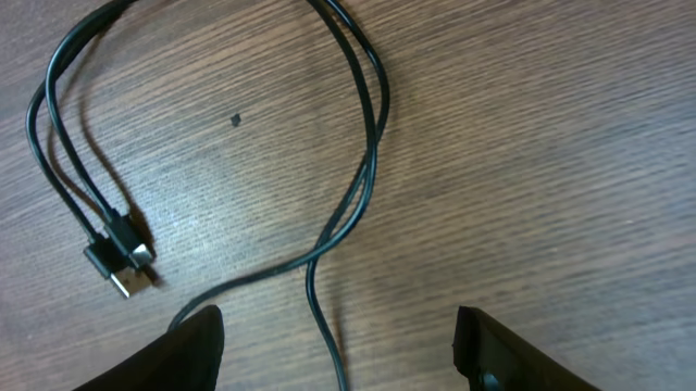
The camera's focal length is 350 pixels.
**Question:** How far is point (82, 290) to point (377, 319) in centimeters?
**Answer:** 14.0 cm

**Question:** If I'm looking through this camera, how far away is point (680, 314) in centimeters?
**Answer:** 13.1 cm

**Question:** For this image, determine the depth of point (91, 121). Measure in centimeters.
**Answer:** 16.2 cm

